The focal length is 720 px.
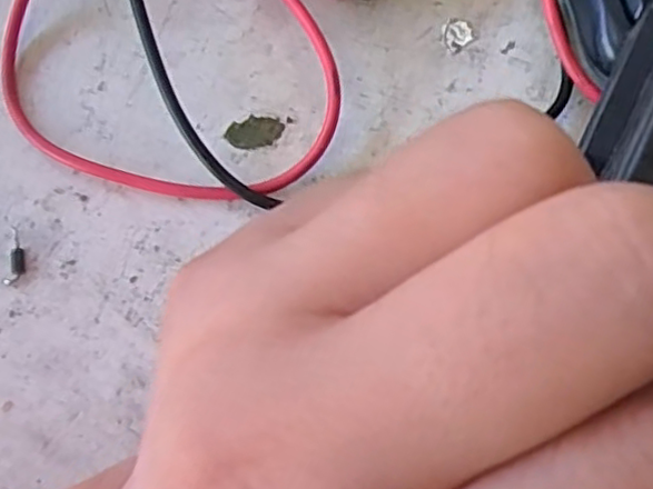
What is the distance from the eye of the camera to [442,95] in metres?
0.20

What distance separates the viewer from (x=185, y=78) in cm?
19.3

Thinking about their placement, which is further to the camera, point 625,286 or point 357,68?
point 357,68

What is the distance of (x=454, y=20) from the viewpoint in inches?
7.95

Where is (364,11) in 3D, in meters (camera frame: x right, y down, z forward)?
(0.010, -0.064, 0.200)

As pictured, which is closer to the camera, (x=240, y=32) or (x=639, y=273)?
(x=639, y=273)

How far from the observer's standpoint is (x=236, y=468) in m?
0.07

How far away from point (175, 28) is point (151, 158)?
0.126 ft

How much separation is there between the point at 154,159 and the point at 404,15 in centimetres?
8.0

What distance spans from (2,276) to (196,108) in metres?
0.07

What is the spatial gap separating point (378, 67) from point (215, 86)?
0.04m

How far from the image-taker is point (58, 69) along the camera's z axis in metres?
0.19

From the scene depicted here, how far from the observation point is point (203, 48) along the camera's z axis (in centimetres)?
19.5

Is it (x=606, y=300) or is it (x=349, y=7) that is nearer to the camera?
(x=606, y=300)

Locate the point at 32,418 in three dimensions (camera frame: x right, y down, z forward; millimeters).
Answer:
(-71, 42, 171)

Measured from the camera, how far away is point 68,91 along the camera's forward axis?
188 millimetres

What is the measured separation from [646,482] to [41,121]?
16.7 cm

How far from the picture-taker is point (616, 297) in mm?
62

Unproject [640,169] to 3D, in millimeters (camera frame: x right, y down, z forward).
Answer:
(45, -11, 105)

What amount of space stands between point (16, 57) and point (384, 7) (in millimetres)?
101

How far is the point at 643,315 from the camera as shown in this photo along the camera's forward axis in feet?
0.20
